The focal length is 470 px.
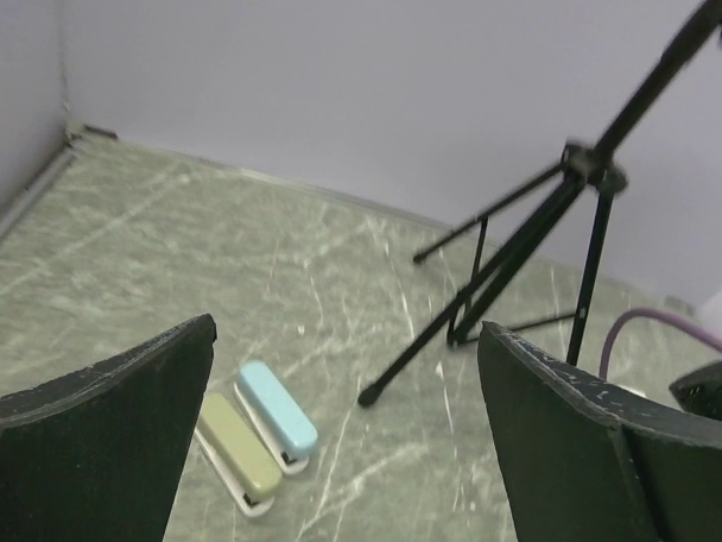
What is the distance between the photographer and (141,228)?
565 mm

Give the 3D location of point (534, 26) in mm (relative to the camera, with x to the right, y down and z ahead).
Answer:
(224, -314, 594)

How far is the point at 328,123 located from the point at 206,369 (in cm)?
59.6

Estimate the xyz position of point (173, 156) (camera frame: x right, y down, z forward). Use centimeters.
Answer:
(-27.9, -17.1, 69.1)

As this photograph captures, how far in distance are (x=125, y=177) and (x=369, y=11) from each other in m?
0.387

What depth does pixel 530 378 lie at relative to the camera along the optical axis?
0.101 m

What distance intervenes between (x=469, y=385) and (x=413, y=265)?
8.26 inches

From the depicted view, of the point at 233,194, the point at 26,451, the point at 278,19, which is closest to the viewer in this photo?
the point at 26,451

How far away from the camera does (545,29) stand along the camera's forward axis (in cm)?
59.6

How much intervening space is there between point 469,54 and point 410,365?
1.364 ft

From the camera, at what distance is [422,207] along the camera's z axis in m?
0.788

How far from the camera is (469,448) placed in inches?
19.84

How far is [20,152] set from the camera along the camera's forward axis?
0.558 m

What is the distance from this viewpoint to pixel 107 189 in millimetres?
593

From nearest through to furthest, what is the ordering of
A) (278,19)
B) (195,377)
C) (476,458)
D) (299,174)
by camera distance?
(195,377)
(476,458)
(278,19)
(299,174)

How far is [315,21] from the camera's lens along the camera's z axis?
0.591m

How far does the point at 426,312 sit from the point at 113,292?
15.18 inches

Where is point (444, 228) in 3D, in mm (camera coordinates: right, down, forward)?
(145, -73, 809)

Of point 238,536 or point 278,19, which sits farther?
point 278,19

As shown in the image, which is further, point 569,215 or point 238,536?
point 569,215

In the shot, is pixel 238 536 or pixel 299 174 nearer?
pixel 238 536

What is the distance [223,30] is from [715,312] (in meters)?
1.016

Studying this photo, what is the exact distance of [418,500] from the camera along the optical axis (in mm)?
441
